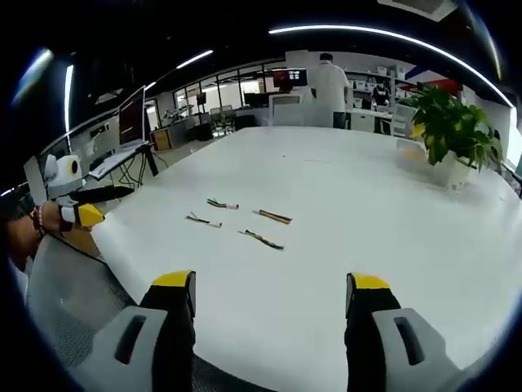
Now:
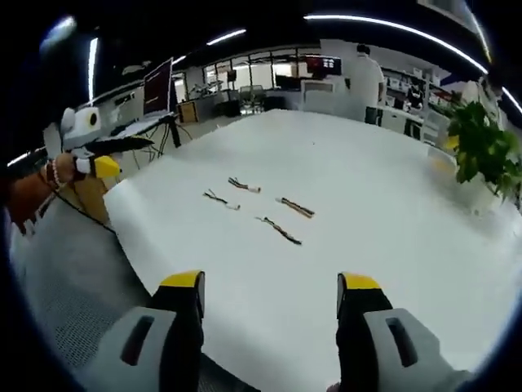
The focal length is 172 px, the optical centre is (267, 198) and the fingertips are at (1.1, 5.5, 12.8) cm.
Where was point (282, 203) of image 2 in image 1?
[260, 214]
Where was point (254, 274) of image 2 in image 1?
[242, 283]
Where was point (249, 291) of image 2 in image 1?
[240, 299]
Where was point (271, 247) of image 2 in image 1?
[254, 256]
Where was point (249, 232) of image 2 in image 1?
[232, 246]
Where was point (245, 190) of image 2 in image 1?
[224, 208]
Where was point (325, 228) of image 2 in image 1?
[303, 231]
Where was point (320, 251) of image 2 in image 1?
[301, 253]
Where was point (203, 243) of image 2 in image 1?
[191, 262]
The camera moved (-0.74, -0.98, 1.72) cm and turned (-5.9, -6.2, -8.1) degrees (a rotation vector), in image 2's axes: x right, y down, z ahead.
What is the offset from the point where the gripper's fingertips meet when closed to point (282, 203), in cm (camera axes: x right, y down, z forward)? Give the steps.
Same point in image 1: (260, 214)
Lens distortion: small
Corrected for the turn = (260, 214) rotated by (5.9, 6.2, 8.1) degrees = (278, 196)
Parallax in y = 196 - 203 = -7 px, too small to triangulate
Depth ≈ 32.1 cm
Right of the camera = (x - centre x) · depth / focal length = (282 - 267) · 32.1 / 172 = 2.8 cm
Down from the camera = (y - centre y) · depth / focal length = (203 - 198) · 32.1 / 172 = 0.9 cm
Offset = (right, down, depth) - fingertips = (2.8, 0.9, 32.1) - (1.1, 5.5, 12.8) = (1.7, -4.6, 19.3) cm
Would the fingertips close on that exact spot? no
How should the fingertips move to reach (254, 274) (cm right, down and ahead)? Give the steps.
Same point in image 1: (242, 283)
Lens distortion: too large to triangulate
Depth ≈ 21.1 cm
Right of the camera ≈ -1.8 cm
Down from the camera ≈ 10.1 cm
Offset = (right, down, depth) - fingertips = (-1.8, 10.1, 21.1) - (1.1, 5.5, 12.8) = (-2.9, 4.6, 8.3) cm
Would the fingertips close on that exact spot? no
